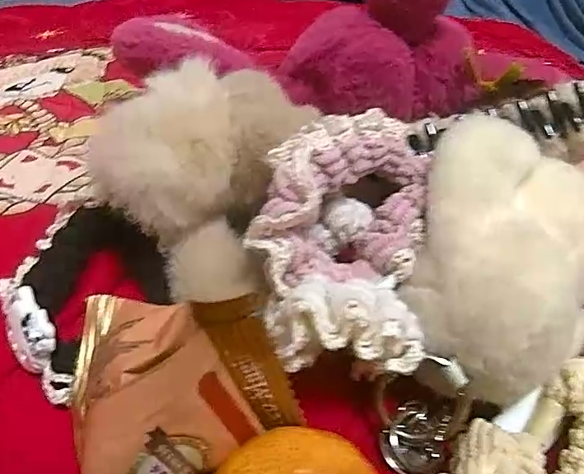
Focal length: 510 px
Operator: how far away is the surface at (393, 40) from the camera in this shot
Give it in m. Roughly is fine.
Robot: Approximately 0.18 metres
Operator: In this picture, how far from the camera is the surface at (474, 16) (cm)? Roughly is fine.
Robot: Approximately 72 centimetres
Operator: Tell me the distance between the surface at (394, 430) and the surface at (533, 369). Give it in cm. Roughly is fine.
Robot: Approximately 4 centimetres
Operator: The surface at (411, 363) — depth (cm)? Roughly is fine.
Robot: Approximately 11 centimetres
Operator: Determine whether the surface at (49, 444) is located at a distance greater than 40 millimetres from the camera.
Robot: Yes
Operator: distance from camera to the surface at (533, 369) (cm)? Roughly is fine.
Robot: Approximately 11 centimetres
